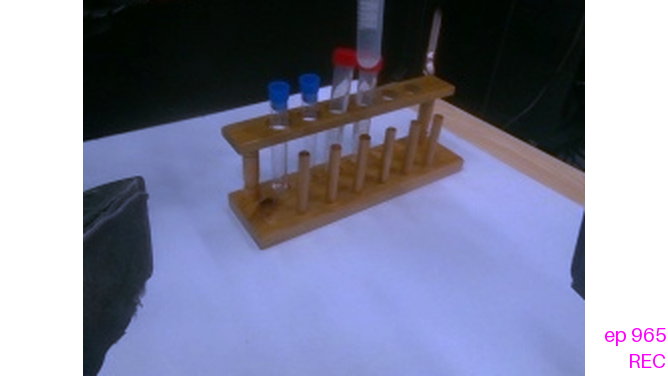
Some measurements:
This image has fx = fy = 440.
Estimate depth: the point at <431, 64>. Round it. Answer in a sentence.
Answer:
The distance from the camera to the point at <431, 64> is 159 centimetres.
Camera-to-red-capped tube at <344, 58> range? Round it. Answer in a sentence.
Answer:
Measured from the camera, the red-capped tube at <344, 58> is 36 centimetres away.
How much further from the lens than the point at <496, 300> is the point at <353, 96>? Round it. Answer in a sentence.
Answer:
The front-to-back separation from the point at <496, 300> back to the point at <353, 96> is 8 centimetres.
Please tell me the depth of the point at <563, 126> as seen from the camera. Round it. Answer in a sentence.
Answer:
The point at <563, 126> has a depth from the camera of 162 centimetres.
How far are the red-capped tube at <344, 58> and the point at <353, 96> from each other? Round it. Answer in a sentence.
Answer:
In the real scene, the red-capped tube at <344, 58> and the point at <353, 96> are separated by 6 centimetres, point to point.
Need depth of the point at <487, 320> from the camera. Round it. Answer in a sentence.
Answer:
The camera is separated from the point at <487, 320> by 32 centimetres.
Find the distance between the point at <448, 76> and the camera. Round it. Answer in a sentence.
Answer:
The camera sees the point at <448, 76> at a depth of 159 centimetres.
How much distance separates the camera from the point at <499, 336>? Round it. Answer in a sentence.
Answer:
From the viewpoint of this photo, the point at <499, 336> is 31 centimetres away.
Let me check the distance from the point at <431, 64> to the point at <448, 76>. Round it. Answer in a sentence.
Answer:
The point at <431, 64> and the point at <448, 76> are 7 centimetres apart.
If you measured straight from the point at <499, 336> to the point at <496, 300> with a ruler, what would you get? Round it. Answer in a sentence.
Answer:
The Euclidean distance from the point at <499, 336> to the point at <496, 300> measures 3 centimetres.
